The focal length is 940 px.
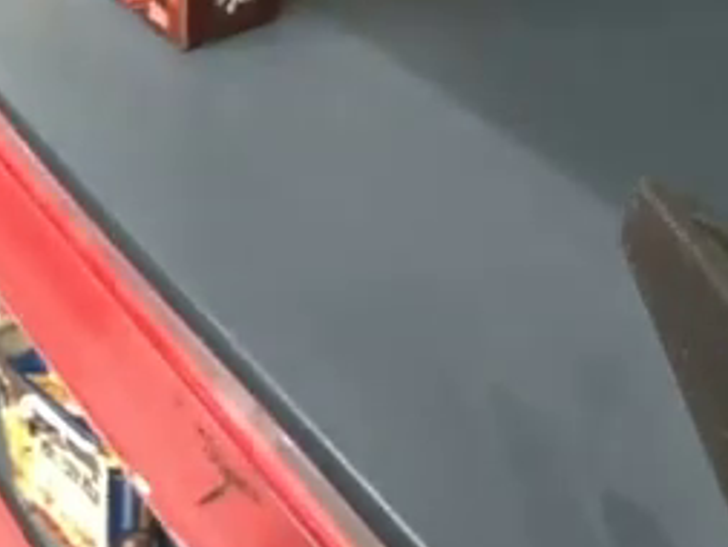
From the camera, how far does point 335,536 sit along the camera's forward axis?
230 millimetres

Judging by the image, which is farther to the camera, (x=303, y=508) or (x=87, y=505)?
(x=87, y=505)

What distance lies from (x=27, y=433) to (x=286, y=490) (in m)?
0.367

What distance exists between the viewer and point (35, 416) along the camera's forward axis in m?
0.535

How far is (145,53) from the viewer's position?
345 mm

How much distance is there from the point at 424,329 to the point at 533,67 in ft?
0.466

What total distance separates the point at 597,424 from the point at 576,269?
5.5 cm

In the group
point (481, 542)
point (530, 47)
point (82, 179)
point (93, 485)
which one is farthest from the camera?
point (93, 485)

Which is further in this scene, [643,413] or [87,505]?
[87,505]

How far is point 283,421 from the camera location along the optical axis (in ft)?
0.818

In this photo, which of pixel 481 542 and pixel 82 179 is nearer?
pixel 481 542

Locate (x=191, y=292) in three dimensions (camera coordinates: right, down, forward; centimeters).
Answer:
(-5.0, 0.5, 26.9)

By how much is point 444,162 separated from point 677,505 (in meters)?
0.130

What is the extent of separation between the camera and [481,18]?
0.389m

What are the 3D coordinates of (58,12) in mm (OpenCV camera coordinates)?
(-120, -103, 356)

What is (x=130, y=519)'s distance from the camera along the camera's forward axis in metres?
0.542

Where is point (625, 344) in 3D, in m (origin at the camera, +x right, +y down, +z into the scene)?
(0.070, 0.019, 0.276)

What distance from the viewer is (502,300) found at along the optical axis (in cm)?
28.1

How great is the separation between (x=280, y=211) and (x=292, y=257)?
20mm

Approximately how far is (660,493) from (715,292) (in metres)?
0.149

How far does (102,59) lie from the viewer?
33.8 centimetres

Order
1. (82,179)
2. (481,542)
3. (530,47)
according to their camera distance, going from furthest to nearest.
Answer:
(530,47) → (82,179) → (481,542)

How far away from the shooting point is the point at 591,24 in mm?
396
